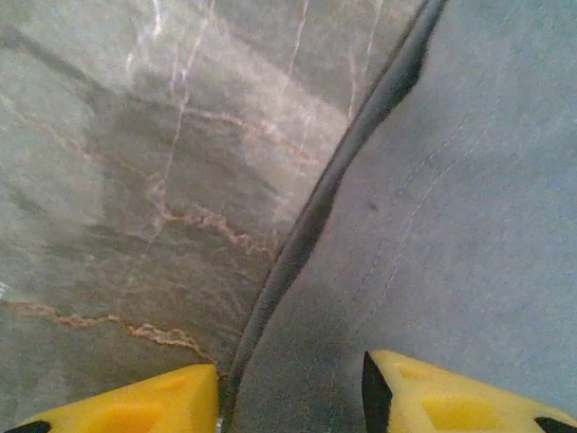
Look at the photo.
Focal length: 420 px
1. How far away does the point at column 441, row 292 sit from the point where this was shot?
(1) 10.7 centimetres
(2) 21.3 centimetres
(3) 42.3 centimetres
1
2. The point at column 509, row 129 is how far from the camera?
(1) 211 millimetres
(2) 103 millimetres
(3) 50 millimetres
2
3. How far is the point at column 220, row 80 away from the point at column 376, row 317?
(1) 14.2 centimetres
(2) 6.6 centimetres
2
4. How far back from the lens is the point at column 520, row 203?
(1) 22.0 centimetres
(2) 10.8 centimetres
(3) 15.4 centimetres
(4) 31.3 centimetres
2
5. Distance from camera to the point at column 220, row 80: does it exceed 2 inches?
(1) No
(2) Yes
2
